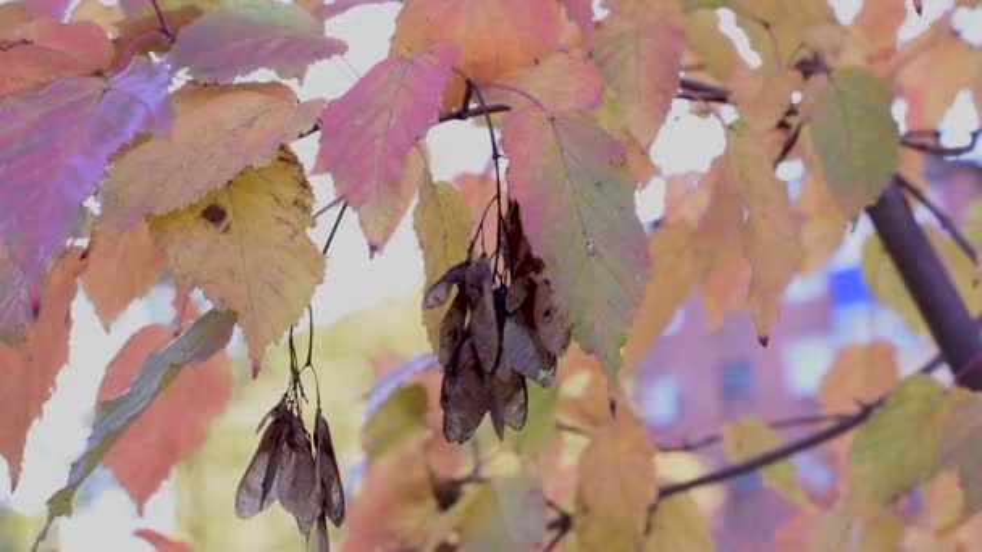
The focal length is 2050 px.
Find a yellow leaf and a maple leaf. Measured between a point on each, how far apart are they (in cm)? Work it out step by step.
Yellow leaf: at (249, 249), depth ≈ 54.4 cm
Maple leaf: at (580, 221), depth ≈ 53.2 cm
Gap in the image plane ≈ 8.8 cm
Depth gap = 54.4 - 53.2 = 1.2 cm
Total distance = √(gap in the image plane² + depth gap²) = √(8.8² + 1.2²) = 8.9 cm
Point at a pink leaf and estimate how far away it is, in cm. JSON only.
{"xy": [383, 134], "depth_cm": 52.5}
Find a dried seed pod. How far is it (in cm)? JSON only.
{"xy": [327, 472], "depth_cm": 55.5}
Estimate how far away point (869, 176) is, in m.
0.719
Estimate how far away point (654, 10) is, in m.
0.650
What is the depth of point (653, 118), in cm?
63.0
